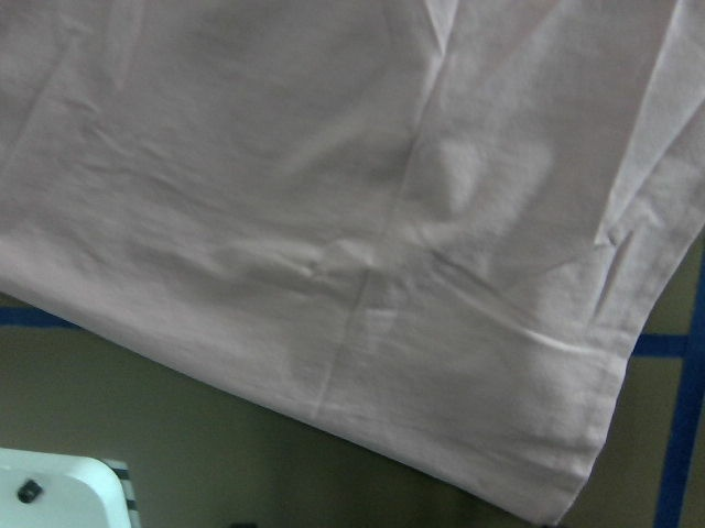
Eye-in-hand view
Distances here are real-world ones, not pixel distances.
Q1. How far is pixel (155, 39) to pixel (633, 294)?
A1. Estimated: 20.8 centimeters.

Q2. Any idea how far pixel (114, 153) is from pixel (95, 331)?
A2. Just about 8.4 centimeters.

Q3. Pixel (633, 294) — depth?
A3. The camera is 19.5 centimeters from pixel (633, 294).

